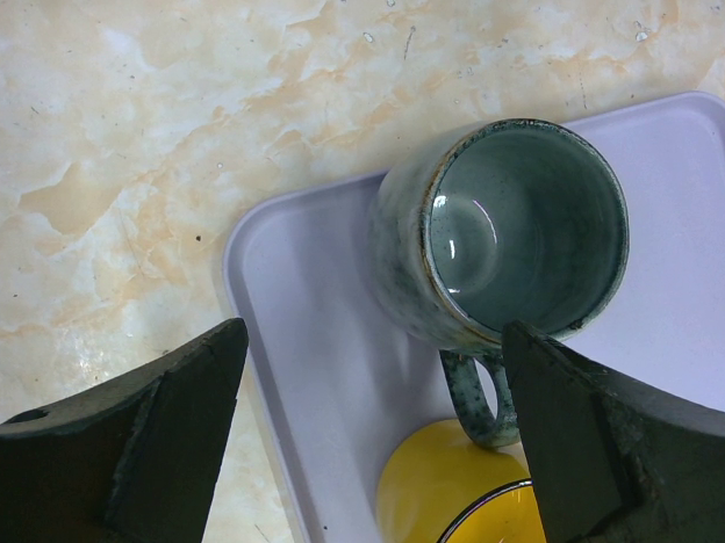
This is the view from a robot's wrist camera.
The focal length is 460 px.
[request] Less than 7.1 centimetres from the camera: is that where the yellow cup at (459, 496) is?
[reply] No
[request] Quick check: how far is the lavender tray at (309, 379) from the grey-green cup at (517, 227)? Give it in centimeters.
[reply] 12.7
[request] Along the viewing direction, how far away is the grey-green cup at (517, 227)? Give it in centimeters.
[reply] 22.2
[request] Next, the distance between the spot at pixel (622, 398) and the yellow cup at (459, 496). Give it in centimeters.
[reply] 9.5
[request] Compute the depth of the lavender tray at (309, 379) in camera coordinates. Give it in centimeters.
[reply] 22.5
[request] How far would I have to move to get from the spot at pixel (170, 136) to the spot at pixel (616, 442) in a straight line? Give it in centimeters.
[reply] 21.8
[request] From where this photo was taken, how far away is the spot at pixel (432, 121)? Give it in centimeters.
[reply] 24.1
